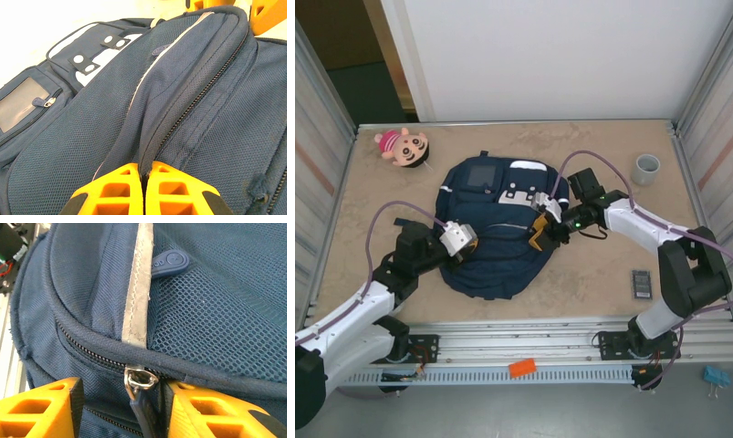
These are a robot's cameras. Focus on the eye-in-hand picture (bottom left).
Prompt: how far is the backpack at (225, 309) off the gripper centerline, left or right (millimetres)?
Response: right: 43 millimetres

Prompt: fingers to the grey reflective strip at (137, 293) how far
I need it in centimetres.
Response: roughly 4.5 centimetres

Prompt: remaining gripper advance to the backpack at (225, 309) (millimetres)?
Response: roughly 9 millimetres

